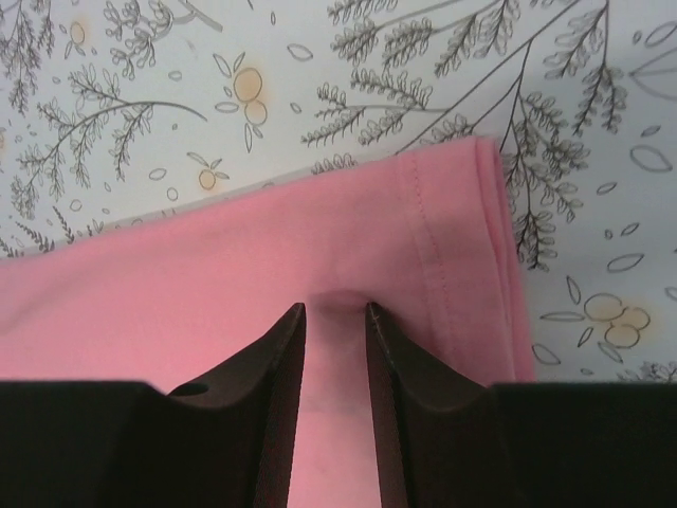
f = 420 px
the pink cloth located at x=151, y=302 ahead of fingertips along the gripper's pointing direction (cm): 3
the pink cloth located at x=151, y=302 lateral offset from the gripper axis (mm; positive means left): +91
